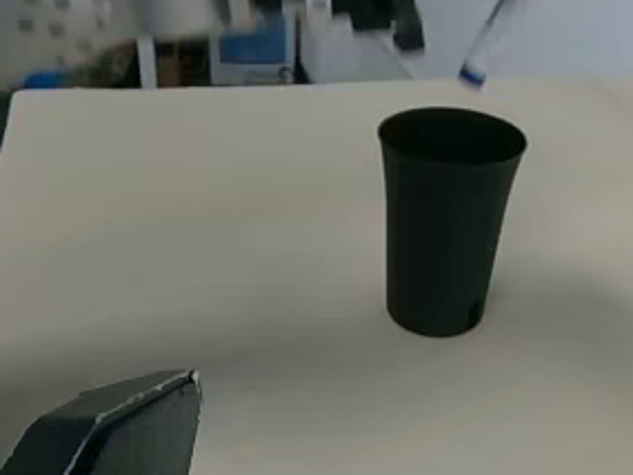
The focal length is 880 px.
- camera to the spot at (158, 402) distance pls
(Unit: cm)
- About 9.2cm
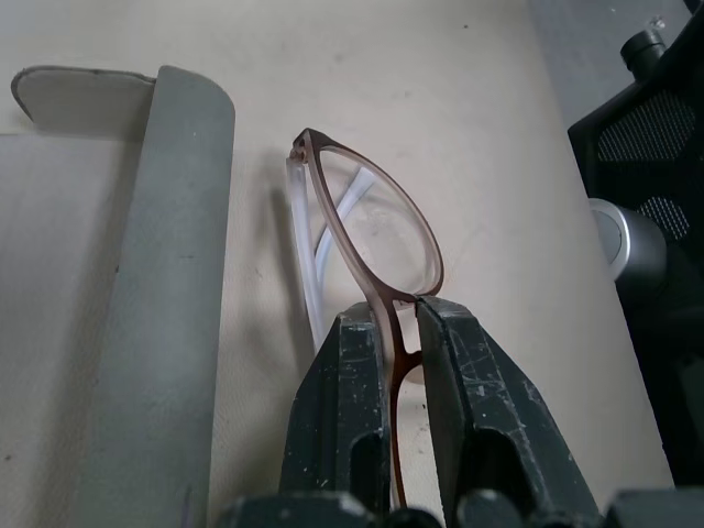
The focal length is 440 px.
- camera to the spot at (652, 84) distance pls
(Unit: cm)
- About 39.0cm
